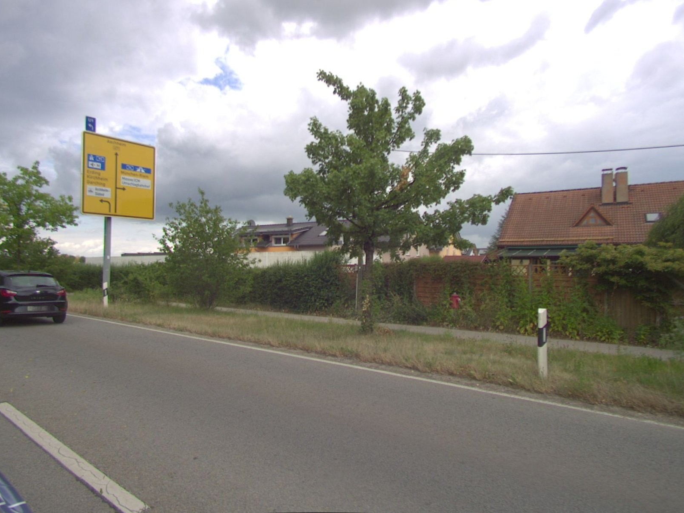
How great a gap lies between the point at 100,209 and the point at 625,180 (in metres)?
32.8

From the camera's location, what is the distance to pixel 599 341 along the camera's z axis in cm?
1117

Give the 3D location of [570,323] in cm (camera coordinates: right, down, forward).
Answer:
(604, 173, 1162)

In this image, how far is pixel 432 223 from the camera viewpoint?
31.1ft

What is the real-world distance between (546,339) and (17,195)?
1056 inches

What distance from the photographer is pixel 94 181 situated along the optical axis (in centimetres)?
1844

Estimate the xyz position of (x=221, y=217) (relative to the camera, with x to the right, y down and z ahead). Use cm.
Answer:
(-370, -115, 1291)

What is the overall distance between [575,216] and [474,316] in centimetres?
2152

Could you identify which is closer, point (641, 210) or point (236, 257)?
point (236, 257)

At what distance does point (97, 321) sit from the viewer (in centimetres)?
1199

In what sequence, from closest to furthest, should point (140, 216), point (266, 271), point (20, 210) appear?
point (266, 271) < point (140, 216) < point (20, 210)

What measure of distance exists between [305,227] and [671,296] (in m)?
32.8

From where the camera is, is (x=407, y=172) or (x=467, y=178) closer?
(x=467, y=178)

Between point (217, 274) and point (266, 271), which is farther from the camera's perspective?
point (266, 271)

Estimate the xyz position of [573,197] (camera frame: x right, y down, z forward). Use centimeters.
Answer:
(1740, -434, 3305)

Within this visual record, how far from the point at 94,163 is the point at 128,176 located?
1541 millimetres

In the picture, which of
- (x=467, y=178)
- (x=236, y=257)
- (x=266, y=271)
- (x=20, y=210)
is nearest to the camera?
(x=467, y=178)

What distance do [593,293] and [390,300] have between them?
636 centimetres

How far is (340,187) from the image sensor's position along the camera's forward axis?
27.1 ft

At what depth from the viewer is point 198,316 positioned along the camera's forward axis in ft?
40.7

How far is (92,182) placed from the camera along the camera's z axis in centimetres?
1836

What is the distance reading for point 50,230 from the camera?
26.5 m

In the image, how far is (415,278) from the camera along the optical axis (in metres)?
15.3
